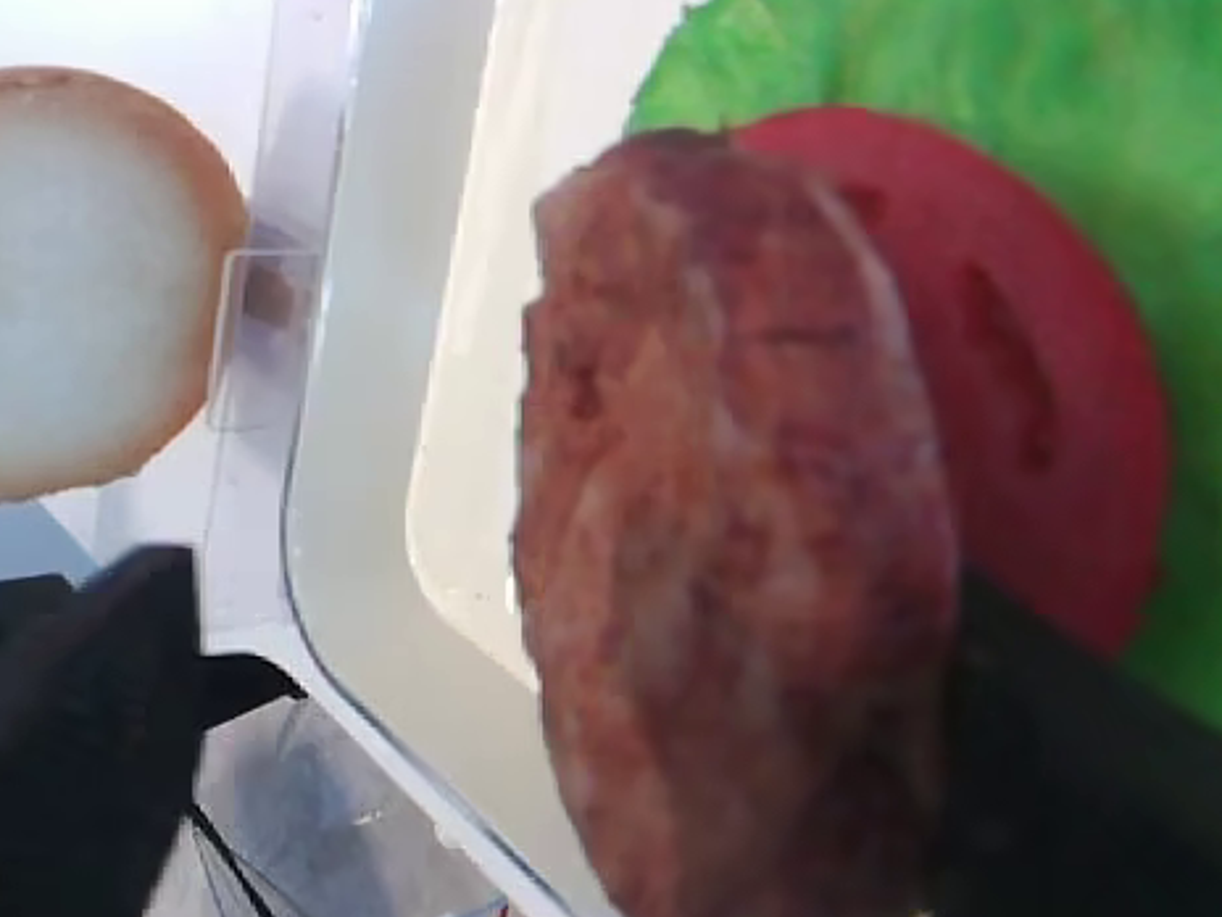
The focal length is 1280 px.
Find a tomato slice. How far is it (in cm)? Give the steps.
Pixel: (1044, 417)
Opposite edges: (877, 113), (1143, 605)
Size in the image = √((1143 - 877)² + (605 - 113)²) = 559 px
Real size ≈ 6.1 cm
Distance from the camera = focal length · real size / size in the image = 1280 · 6.1 / 559 = 14.0 cm
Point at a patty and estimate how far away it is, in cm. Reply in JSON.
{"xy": [741, 591], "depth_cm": 10.0}
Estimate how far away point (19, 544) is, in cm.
91.5
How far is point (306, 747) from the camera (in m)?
1.837
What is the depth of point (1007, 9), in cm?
14.7
